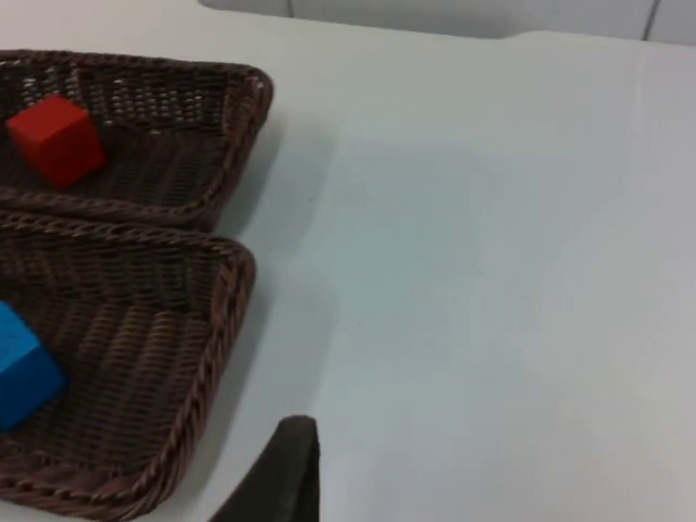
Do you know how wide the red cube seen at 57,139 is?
6.7 centimeters
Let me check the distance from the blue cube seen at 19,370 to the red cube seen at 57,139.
21.4 centimeters
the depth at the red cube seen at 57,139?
53.1 centimeters
